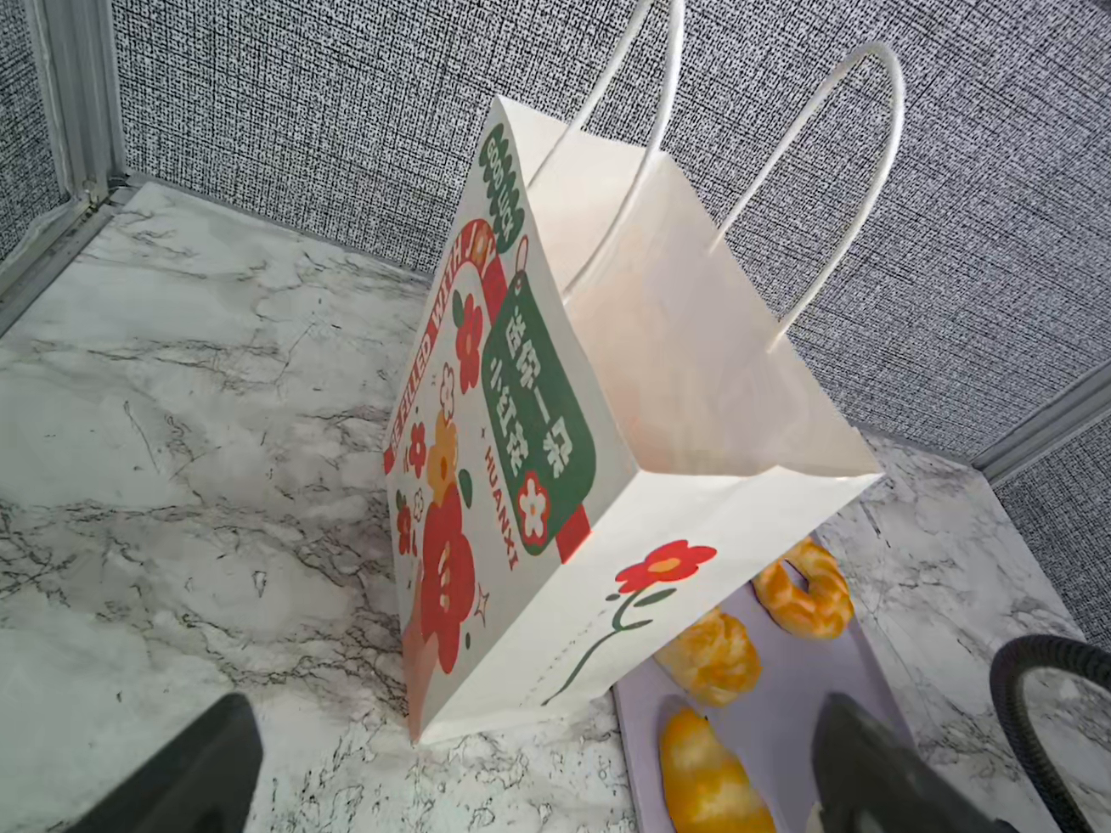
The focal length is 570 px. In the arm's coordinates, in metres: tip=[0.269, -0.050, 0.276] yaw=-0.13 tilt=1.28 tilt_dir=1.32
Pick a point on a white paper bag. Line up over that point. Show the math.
White paper bag: at (619, 450)
Going straight down, the gripper lands: below the picture
Error right in the picture ≈ 0.036 m
Error up in the picture ≈ 0.075 m
Picture right, in the arm's axes = (cos(yaw), sin(yaw)) = (cos(-0.13), sin(-0.13)) = (0.992, -0.130)
Picture up, in the arm's axes = (-sin(yaw), cos(yaw)) = (0.130, 0.992)
Move = error right * picture right + error up * picture up = 0.036 * (0.992, -0.130) + 0.075 * (0.130, 0.992) = (0.045, 0.070) m
Target = tip + move = (0.269, -0.050) + (0.045, 0.070) = (0.314, 0.020) m
Length of the move = sqrt(0.045^2 + 0.070^2) = 0.083 m
Lined up before moving (within 0.02 m)? 0.083 >= 0.02, so no
